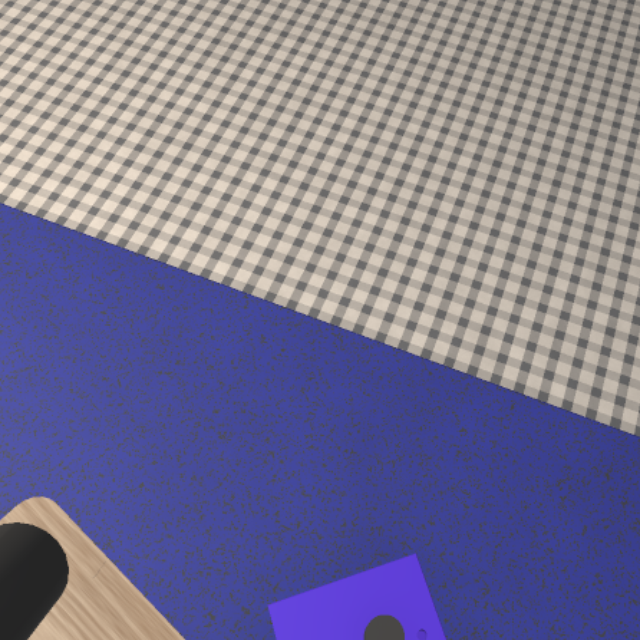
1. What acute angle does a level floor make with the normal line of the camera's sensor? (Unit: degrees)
62°
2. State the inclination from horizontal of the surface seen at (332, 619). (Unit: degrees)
0°
